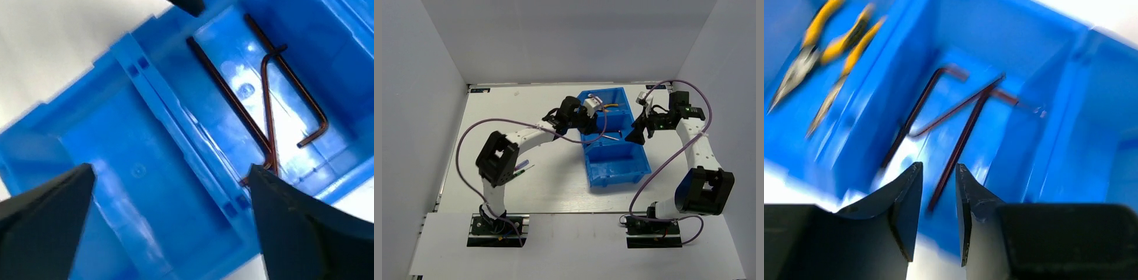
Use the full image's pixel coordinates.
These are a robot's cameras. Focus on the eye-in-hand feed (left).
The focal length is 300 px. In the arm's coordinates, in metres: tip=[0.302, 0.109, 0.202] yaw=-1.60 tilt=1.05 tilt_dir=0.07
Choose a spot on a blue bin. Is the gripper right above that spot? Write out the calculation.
Blue bin: pixel (144, 77)
Spot straight below the gripper: (193, 177)
Gap right in the image ≈ -0.040 m
Gap up in the image ≈ 0.081 m
Image right, in the arm's axes = (cos(yaw), sin(yaw)) = (cos(-1.60), sin(-1.60)) = (-0.029, -1.000)
Image up, in the arm's axes = (-sin(yaw), cos(yaw)) = (1.000, -0.029)
Move = gap right · image right + gap up · image up = -0.040 · (-0.029, -1.000) + 0.081 · (1.000, -0.029) = (0.082, 0.038) m
Goal = tip + move = (0.302, 0.109) + (0.082, 0.038) = (0.384, 0.147) m
Distance to move = √(0.082² + 0.038²) = 0.090 m
Lined up (within 0.02 m)? 0.090 ≥ 0.02, so no
